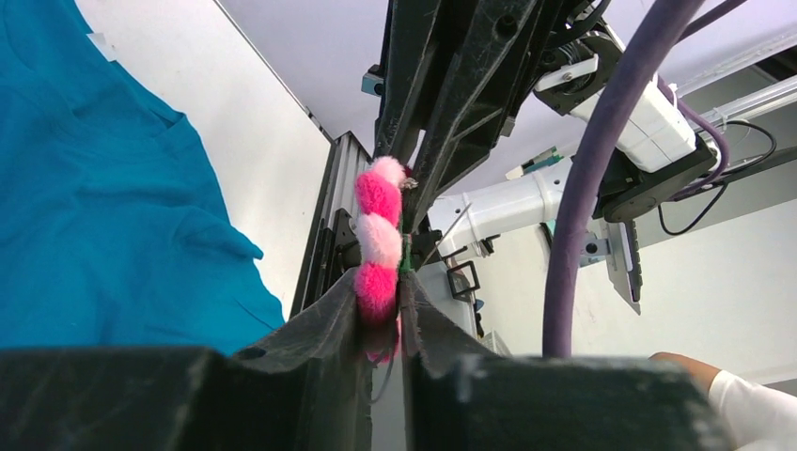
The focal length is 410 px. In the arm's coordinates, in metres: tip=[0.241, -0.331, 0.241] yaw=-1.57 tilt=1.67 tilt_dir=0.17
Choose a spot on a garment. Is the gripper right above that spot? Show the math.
Garment: pixel (128, 272)
Where the gripper would land: (48, 417)
Error right in the image ≈ -0.012 m (as if seen from straight overhead; perspective puts the point's pixel right of the landing spot)
Error up in the image ≈ 0.103 m
Image right, in the arm's axes = (cos(yaw), sin(yaw)) = (cos(-1.57), sin(-1.57)) = (0.001, -1.000)
Image up, in the arm's axes = (-sin(yaw), cos(yaw)) = (1.000, 0.001)
Move = error right · image right + error up · image up = -0.012 · (0.001, -1.000) + 0.103 · (1.000, 0.001) = (0.103, 0.012) m
Target = tip + move = (0.241, -0.331) + (0.103, 0.012) = (0.344, -0.319) m
Length of the move = √(0.103² + 0.012²) = 0.104 m
Lined up (within 0.02 m)? 0.104 ≥ 0.02, so no
